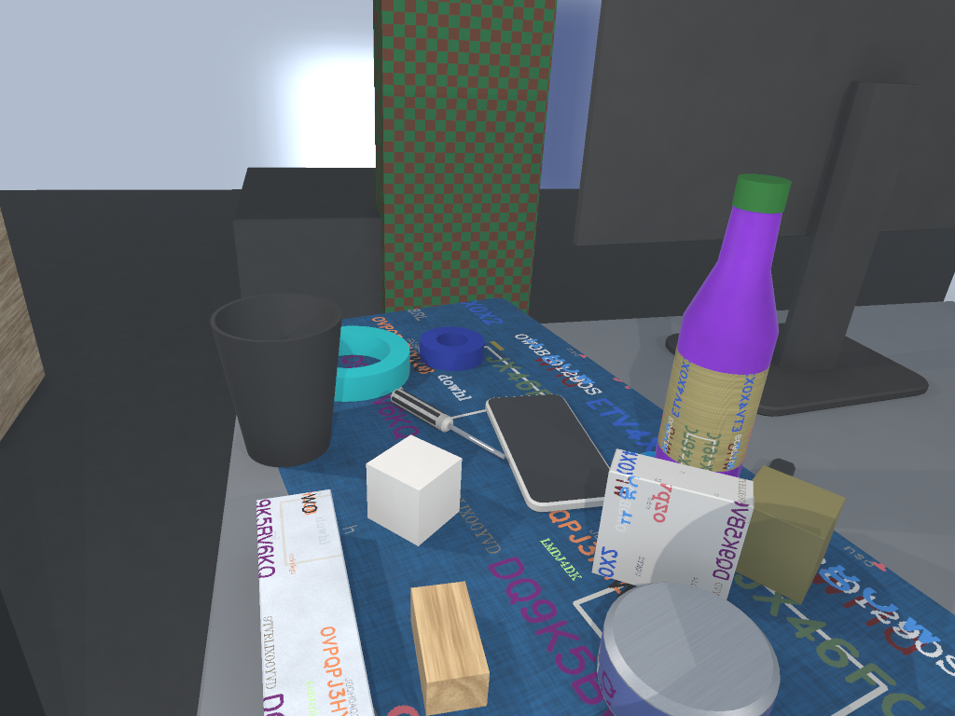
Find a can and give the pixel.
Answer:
(684,655)

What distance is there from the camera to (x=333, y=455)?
51.4 centimetres

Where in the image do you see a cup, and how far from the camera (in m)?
(281,373), 0.452 m

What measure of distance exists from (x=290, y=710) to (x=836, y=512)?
1.065 feet

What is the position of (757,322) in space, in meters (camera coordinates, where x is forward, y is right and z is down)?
(0.408, 0.173, -0.022)

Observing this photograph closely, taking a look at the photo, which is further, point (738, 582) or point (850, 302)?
point (850, 302)

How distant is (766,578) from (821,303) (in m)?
0.328

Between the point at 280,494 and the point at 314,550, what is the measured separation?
0.366 feet

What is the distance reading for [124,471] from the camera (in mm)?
1723

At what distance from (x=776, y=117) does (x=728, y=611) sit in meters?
0.415

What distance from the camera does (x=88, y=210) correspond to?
3939mm

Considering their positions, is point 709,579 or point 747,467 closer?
point 709,579

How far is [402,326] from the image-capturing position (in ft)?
2.434

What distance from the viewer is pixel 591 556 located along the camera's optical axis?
0.429 meters

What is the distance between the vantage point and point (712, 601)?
0.353 m

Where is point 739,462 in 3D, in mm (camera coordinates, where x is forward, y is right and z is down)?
(456, 180, 72)

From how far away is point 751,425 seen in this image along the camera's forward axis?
44.6 centimetres

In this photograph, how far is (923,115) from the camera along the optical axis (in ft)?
1.988

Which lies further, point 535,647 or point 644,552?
point 644,552
